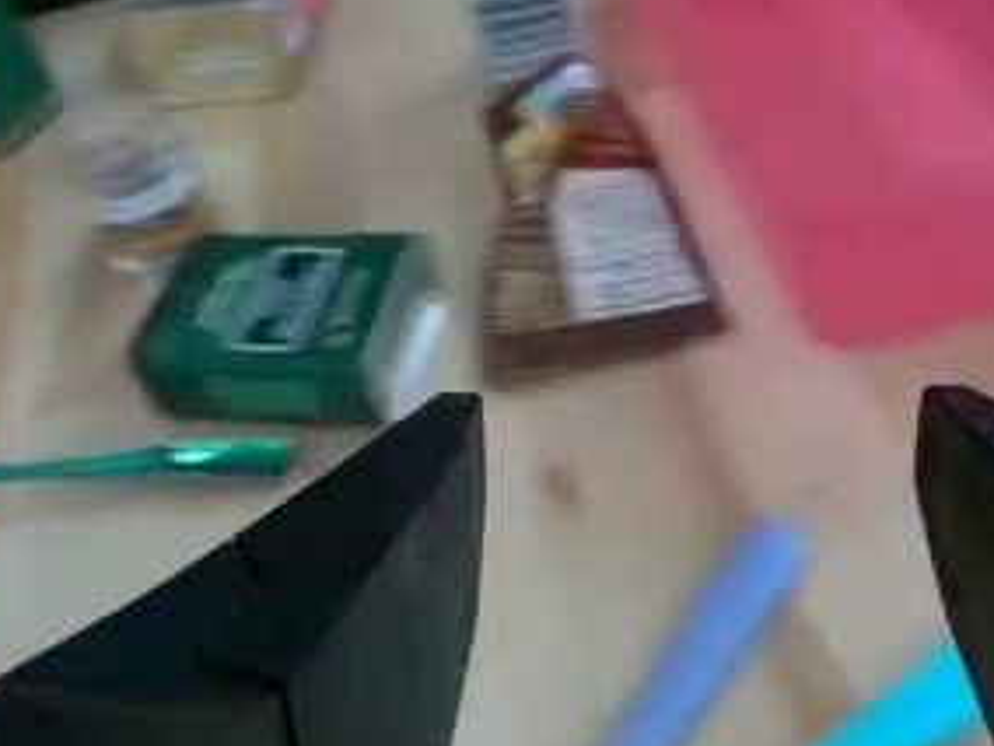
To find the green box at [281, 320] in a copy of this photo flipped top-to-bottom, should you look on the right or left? left
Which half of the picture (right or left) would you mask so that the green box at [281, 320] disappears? left
